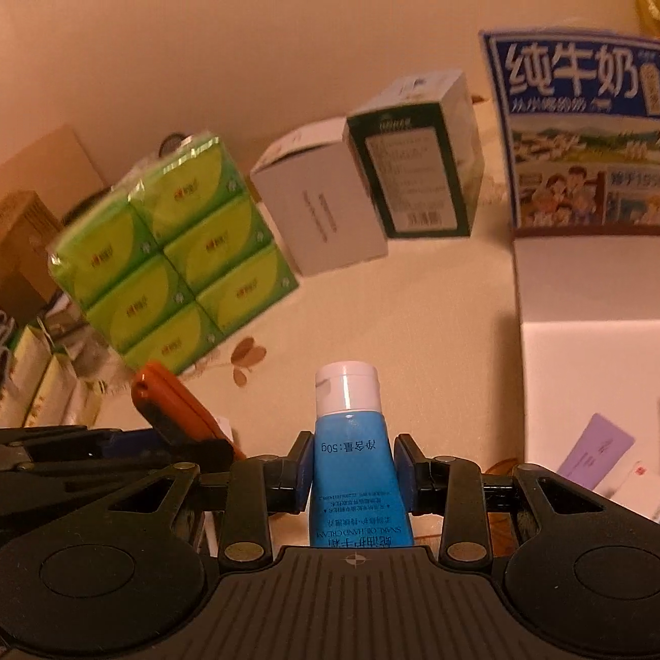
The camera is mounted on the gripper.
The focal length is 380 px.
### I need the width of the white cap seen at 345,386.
2.4 centimeters

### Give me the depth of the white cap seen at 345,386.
14.2 centimeters

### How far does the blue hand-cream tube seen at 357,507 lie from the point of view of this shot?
11.6 centimeters

